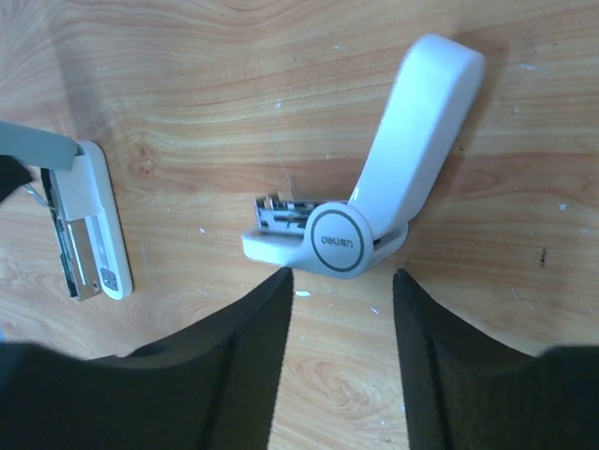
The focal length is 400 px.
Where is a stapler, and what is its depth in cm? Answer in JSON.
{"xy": [330, 238], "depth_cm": 12.2}
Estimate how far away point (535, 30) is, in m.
0.107
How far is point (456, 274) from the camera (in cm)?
14.0
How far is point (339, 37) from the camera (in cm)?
13.9
